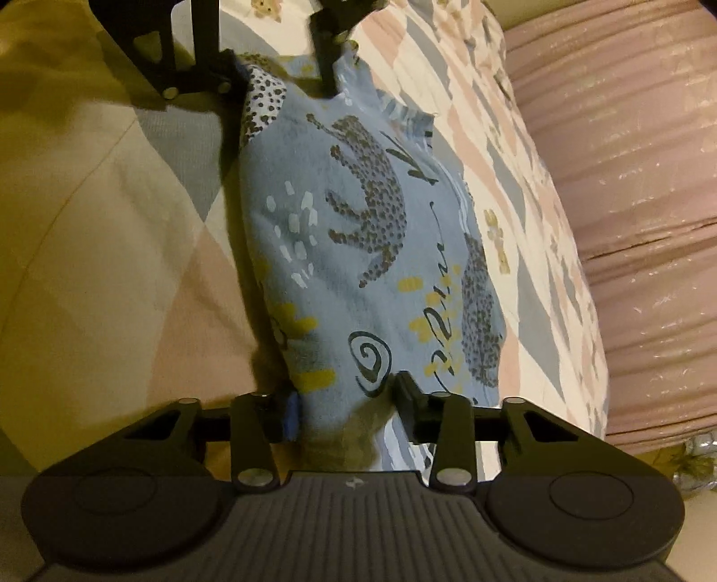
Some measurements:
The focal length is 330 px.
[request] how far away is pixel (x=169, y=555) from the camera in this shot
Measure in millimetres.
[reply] 34
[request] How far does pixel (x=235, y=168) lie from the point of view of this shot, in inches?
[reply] 5.5
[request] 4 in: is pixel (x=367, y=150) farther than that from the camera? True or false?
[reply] true
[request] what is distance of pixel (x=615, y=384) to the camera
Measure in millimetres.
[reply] 1378
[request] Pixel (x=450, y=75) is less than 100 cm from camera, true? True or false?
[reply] true
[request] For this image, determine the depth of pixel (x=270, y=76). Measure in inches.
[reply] 5.5
